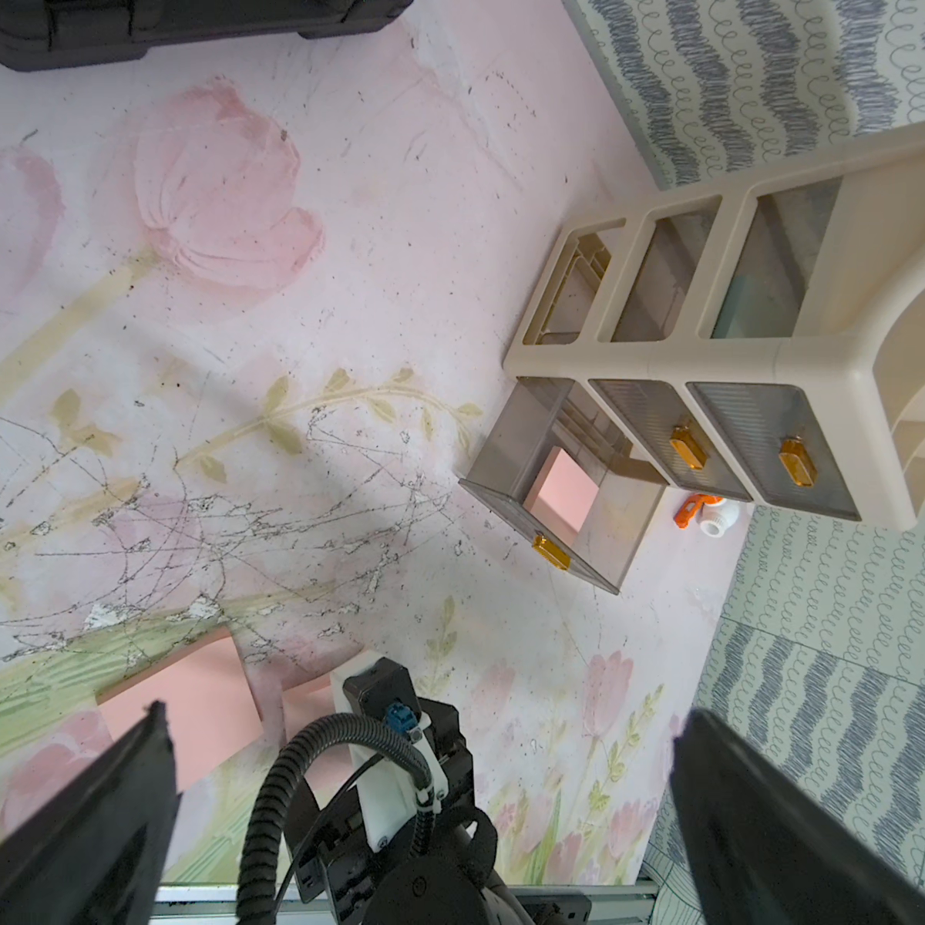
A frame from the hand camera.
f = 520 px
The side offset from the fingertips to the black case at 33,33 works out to 16 cm left.
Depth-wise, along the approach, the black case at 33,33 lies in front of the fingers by 20 cm.
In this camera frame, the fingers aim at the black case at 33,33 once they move up.
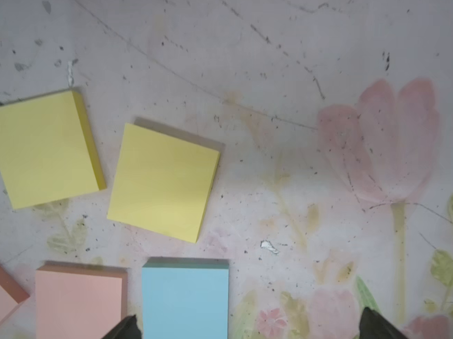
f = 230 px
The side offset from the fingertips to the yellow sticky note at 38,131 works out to 17 cm left.
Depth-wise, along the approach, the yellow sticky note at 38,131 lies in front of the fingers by 13 cm.
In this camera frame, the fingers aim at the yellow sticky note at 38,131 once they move up.
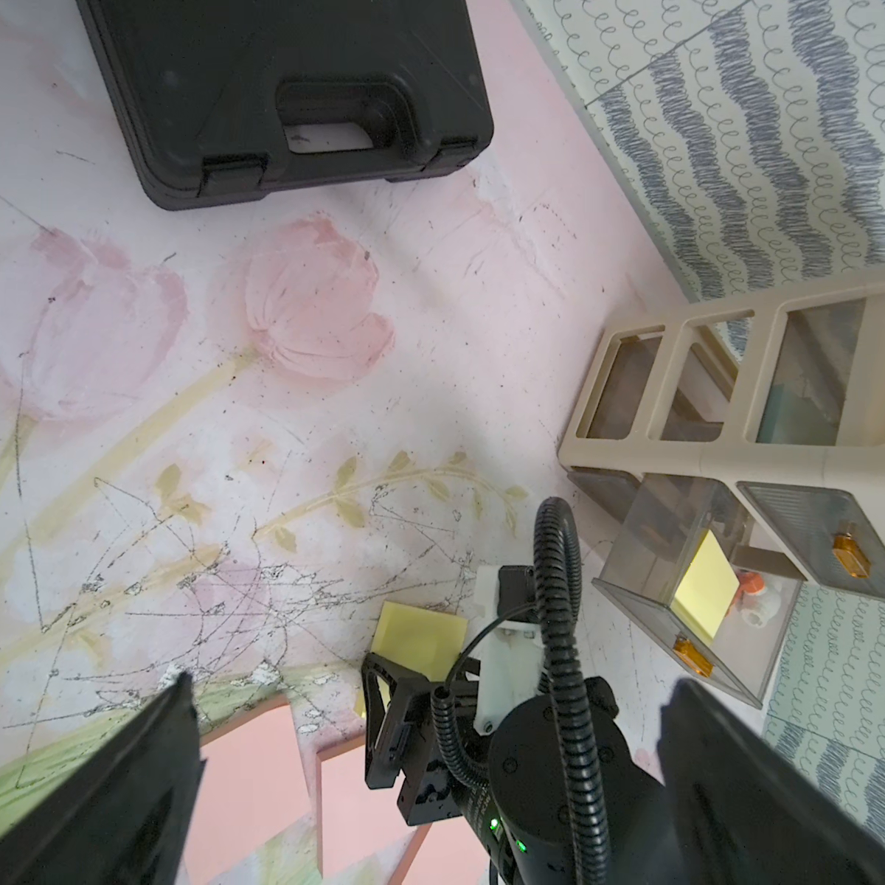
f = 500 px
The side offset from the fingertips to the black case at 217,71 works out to 11 cm left.
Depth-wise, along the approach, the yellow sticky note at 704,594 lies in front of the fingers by 26 cm.
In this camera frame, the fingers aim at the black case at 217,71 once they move up.
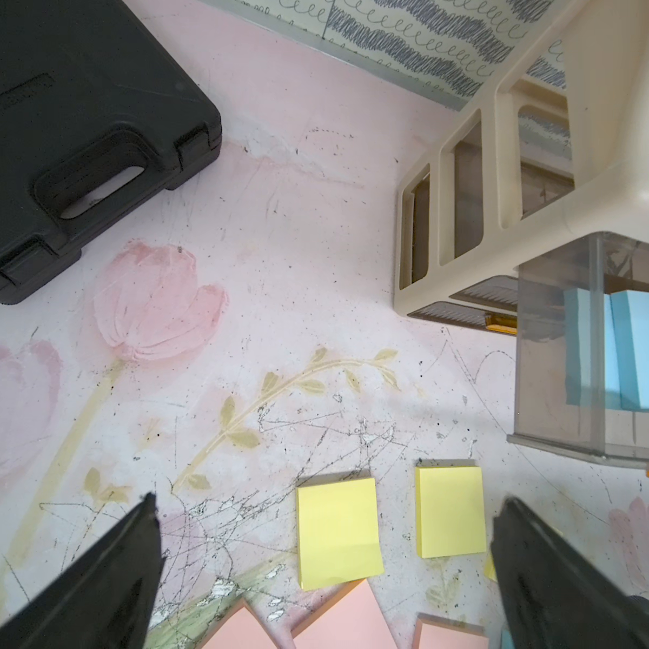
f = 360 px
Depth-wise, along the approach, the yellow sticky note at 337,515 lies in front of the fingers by 16 cm.
